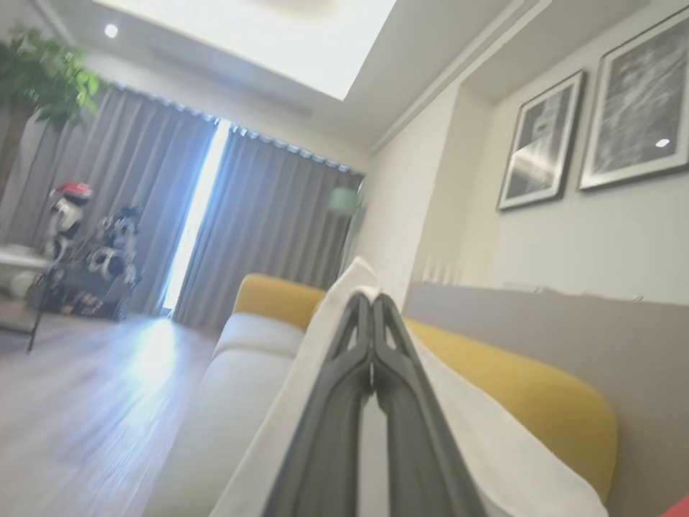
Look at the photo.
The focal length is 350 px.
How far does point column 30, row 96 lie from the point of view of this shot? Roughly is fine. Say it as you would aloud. two hundred sixty-two centimetres
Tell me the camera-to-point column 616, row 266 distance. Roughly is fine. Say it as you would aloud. one hundred eleven centimetres
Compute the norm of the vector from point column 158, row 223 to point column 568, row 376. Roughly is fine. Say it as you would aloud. three hundred sixty-seven centimetres
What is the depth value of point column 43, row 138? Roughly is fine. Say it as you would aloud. three hundred thirty-one centimetres
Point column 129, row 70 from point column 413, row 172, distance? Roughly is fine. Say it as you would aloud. three hundred one centimetres
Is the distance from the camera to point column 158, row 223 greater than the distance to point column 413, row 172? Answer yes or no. yes
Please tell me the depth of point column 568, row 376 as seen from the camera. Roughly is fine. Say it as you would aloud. seventy-three centimetres
